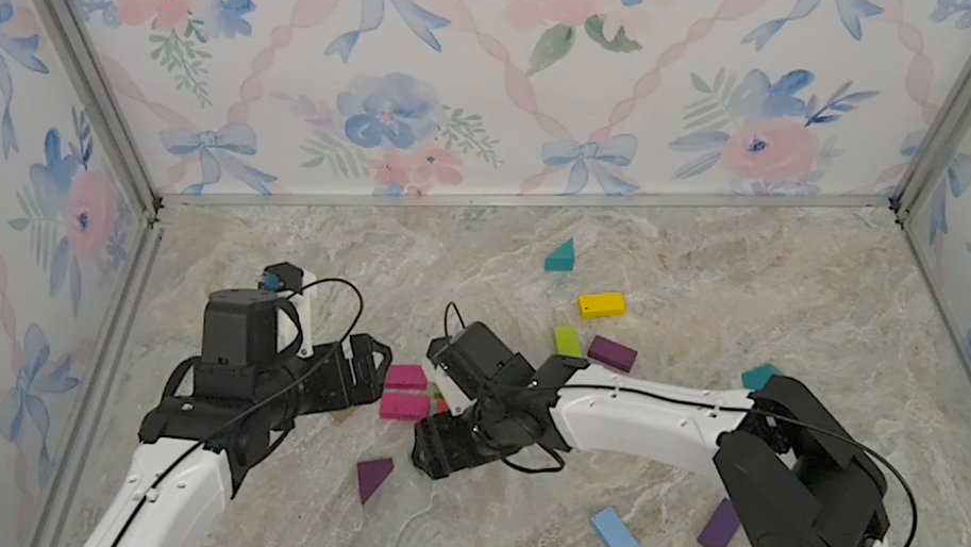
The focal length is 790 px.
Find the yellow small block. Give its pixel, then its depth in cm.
(592, 308), 109.8 cm
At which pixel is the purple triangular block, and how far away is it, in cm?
(370, 473), 94.2 cm
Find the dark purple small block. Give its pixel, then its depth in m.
(621, 357), 1.058 m
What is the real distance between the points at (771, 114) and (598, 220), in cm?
29.1
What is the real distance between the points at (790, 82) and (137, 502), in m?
0.98
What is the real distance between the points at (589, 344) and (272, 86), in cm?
56.5
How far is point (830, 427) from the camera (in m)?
0.57
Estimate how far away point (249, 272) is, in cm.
114.9
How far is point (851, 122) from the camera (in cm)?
115.7
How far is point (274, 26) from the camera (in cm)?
104.0
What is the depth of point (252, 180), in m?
1.25
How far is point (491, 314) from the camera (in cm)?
110.2
